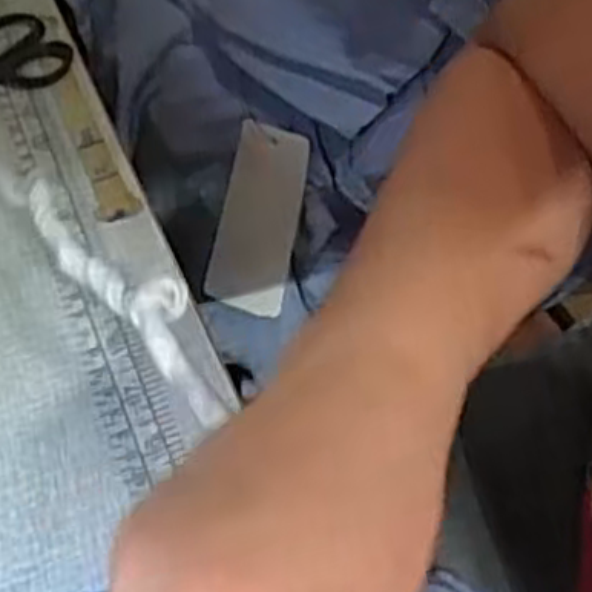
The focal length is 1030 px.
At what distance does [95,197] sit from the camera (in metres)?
0.448

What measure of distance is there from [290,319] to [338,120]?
5.19 inches

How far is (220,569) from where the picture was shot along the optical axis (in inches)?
8.29

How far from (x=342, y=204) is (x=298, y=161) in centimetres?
3.9

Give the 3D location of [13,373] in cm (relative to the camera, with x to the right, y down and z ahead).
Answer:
(-10.4, 2.8, 39.5)

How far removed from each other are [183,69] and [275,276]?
13.9 cm

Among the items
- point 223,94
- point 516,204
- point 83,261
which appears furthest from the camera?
point 223,94

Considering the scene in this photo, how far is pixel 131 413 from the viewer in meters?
0.376

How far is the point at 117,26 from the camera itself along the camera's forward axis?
0.644 metres

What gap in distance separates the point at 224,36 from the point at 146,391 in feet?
0.969

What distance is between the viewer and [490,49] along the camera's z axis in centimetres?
39.4

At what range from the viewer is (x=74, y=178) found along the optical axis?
0.457 m

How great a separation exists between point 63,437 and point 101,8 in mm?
364

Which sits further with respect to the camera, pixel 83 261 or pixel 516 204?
pixel 83 261

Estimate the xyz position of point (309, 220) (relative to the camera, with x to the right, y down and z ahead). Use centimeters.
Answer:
(0.8, -4.7, 63.5)

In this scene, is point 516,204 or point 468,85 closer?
point 516,204

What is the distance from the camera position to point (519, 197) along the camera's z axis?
0.331 metres

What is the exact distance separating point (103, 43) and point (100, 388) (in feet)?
1.066

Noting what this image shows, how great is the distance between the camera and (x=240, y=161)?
2.074 feet

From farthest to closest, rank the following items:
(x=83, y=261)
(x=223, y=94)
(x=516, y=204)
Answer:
(x=223, y=94) → (x=83, y=261) → (x=516, y=204)

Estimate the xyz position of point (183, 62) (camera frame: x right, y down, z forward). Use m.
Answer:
(-0.068, -0.141, 0.620)

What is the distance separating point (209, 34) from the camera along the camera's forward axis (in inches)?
24.14
